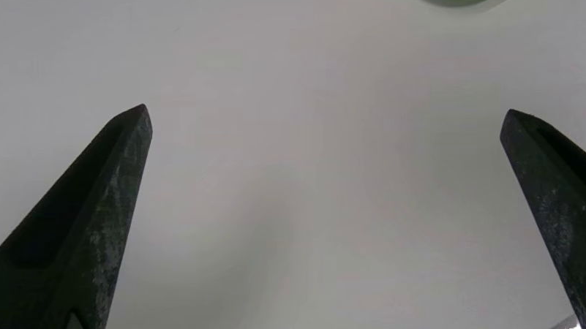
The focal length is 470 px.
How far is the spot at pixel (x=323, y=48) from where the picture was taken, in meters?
approx. 0.284 m
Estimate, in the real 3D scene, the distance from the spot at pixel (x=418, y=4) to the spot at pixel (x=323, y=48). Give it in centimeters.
approx. 6.3 cm
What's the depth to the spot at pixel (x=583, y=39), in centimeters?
approx. 26.7 cm
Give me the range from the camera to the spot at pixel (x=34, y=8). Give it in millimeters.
approx. 312 mm
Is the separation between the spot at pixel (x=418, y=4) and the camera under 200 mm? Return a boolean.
false
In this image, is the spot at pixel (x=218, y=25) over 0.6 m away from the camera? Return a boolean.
false
